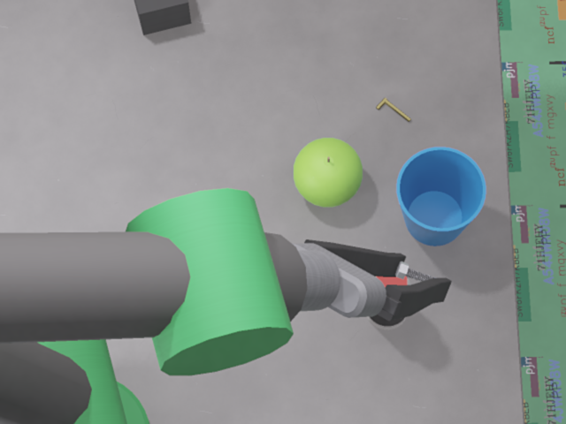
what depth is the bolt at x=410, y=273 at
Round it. 1.5 meters
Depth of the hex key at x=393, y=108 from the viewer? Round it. 1.8 meters
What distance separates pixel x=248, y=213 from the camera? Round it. 1.3 meters
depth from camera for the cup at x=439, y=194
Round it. 1.8 meters
